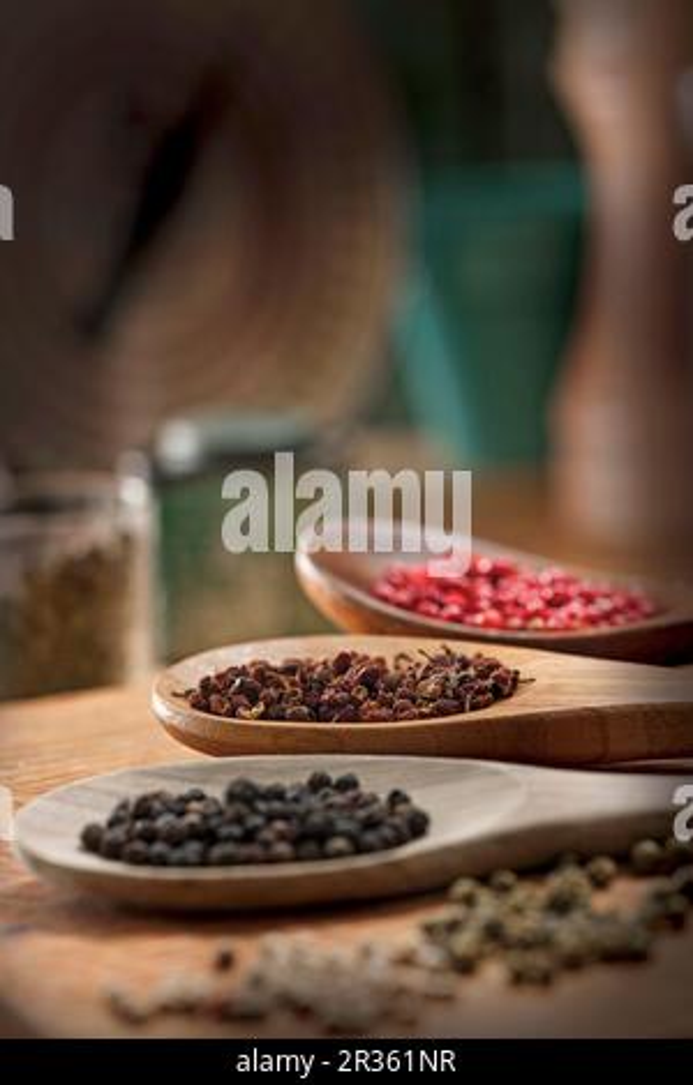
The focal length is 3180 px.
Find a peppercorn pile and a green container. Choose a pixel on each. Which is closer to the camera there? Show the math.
Peppercorn pile: at (257, 822), depth ≈ 46.8 cm
Green container: at (490, 308), depth ≈ 113.4 cm
Compare the depths: 46.8 < 113.4
Closer to the camera: peppercorn pile
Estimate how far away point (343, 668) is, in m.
0.514
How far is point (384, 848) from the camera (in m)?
0.467
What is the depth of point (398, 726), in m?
0.496
